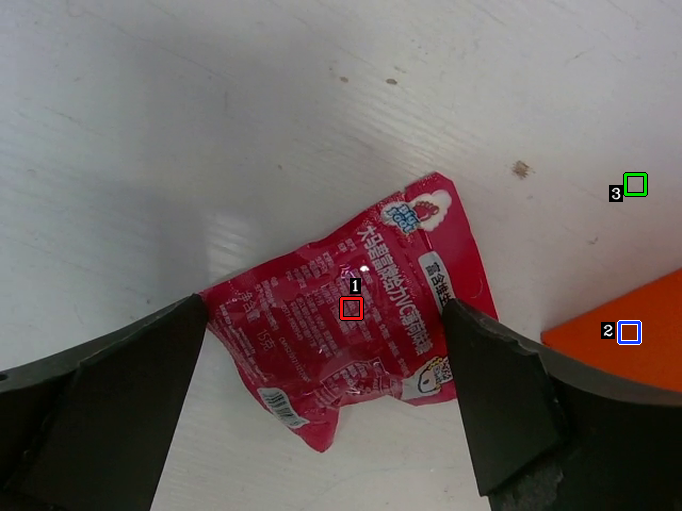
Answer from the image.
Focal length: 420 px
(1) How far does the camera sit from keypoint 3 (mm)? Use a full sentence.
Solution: The z-distance from the camera to keypoint 3 is 154 mm.
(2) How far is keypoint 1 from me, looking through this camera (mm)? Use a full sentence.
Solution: From the lens, keypoint 1 is about 139 mm away.
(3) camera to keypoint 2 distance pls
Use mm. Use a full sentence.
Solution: From where the picture was taken, keypoint 2 is about 154 mm away.
